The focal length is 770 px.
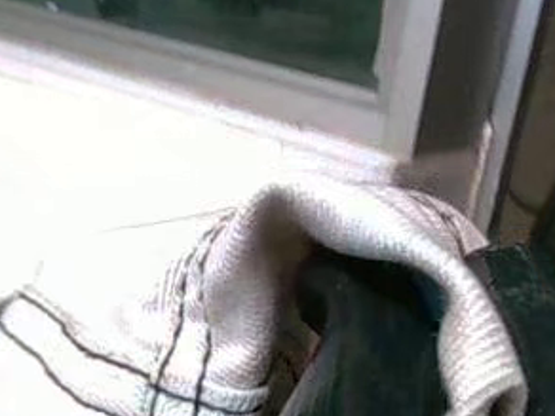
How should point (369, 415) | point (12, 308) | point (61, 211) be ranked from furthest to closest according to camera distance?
point (61, 211) > point (12, 308) > point (369, 415)

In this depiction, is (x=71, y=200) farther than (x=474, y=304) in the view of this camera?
Yes

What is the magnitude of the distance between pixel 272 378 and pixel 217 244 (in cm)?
1.8

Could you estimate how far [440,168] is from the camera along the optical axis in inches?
19.68

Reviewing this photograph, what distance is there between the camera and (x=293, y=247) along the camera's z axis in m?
0.09

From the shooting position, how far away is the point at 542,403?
0.197ft

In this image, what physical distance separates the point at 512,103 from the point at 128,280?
47.7 centimetres

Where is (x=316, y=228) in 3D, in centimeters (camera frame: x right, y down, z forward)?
(0.4, 0.2, 8.4)

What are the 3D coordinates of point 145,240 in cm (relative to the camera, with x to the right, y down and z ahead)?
(-1.8, 0.5, 11.0)

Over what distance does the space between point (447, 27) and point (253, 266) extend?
414mm

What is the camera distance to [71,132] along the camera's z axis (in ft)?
2.09

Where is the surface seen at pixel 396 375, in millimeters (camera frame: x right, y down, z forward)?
(10, 14, 65)

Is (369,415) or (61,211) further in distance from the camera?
(61,211)

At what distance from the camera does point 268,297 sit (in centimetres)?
9.2

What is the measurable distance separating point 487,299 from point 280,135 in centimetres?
45.5

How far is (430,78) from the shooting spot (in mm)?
471

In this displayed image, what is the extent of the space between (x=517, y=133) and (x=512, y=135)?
0.01 m

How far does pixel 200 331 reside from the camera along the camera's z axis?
94 millimetres

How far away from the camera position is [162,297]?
0.10 meters

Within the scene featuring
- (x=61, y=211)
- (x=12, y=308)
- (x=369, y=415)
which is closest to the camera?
(x=369, y=415)

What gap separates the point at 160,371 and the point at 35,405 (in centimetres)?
2.1

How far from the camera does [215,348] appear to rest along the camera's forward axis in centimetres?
9.3

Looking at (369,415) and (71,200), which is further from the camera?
(71,200)
